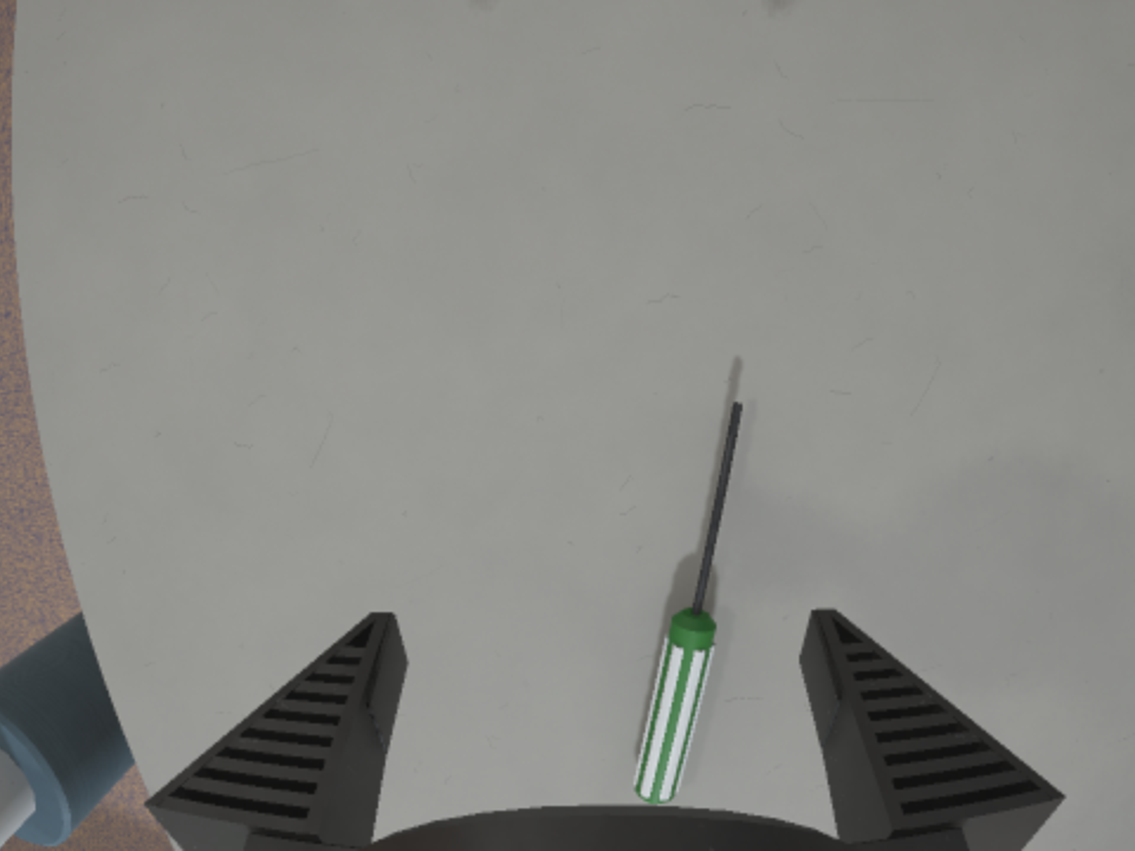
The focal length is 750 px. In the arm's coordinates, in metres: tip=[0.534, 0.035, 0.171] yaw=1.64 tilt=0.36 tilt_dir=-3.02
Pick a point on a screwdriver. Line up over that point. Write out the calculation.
Screwdriver: at (684, 667)
Going straight down, the gripper lands at: (608, 488)
Offset right in the image ~ 0.025 m
Offset up in the image ~ -0.058 m
Image right, in the arm's axes = (cos(yaw), sin(yaw)) = (cos(1.64), sin(1.64)) = (-0.069, 0.998)
Image up, in the arm's axes = (-sin(yaw), cos(yaw)) = (-0.998, -0.069)
Move = offset right * image right + offset up * image up = 0.025 * (-0.069, 0.998) + (-0.058) * (-0.998, -0.069) = (0.056, 0.029) m
Goal = tip + move = (0.534, 0.035) + (0.056, 0.029) = (0.590, 0.064) m
Length of the move = sqrt(0.056**2 + 0.029**2) = 0.063 m
Lined up already (within 0.02 m)? 0.063 >= 0.02, so no
